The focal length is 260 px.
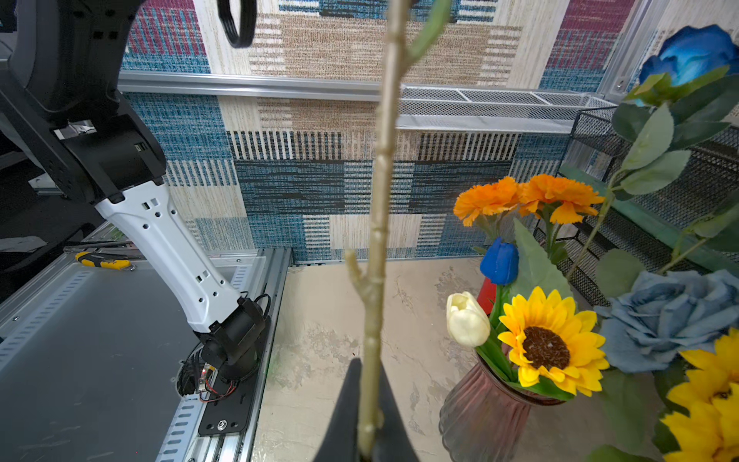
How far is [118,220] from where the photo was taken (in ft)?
0.910

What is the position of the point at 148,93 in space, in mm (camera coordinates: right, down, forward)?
(-425, -246, 508)

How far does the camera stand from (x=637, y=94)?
0.246 meters

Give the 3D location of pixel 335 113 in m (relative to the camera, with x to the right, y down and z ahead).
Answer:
(-0.065, -0.231, 0.558)

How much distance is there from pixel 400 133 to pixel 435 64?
0.467 feet

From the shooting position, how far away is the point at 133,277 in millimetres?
635

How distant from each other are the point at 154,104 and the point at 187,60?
0.115m

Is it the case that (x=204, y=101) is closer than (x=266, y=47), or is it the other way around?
(x=266, y=47)

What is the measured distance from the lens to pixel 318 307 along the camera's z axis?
23.13 inches

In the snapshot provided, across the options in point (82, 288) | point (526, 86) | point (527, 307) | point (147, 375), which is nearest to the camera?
point (527, 307)

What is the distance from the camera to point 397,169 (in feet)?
2.102

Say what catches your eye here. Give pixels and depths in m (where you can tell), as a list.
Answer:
- knobbly pale green flower stem (377, 200)
- pale cream-yellow tulip (465, 323): 0.208 m

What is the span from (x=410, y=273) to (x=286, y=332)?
0.330 m

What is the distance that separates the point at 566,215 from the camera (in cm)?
27.1

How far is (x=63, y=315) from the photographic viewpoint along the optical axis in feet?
1.790

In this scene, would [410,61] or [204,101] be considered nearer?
[410,61]

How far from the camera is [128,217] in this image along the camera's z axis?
0.278 metres

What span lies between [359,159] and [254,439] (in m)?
0.530
